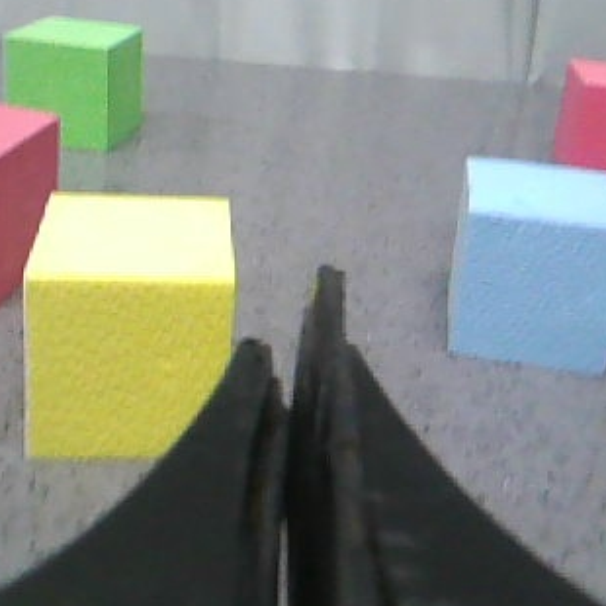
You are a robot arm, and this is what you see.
Q1. What would a ruler say the yellow cube is, lengthwise? I need it in mm.
A1. about 85 mm

Q2. Give your best guess for how wide the yellow cube is. I need it in mm.
A2. about 59 mm

Q3. Can you tell how far the yellow cube is from the camera? I need it in mm.
A3. about 272 mm

